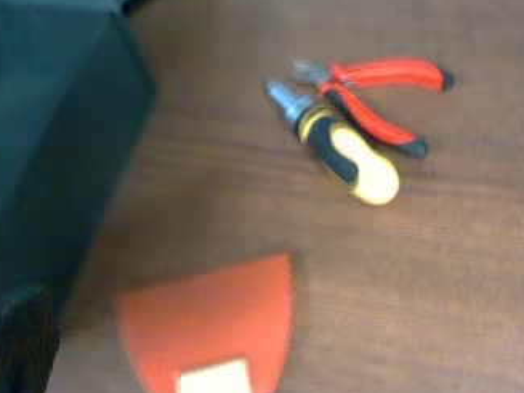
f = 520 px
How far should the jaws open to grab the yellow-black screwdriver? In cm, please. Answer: 2.6 cm.
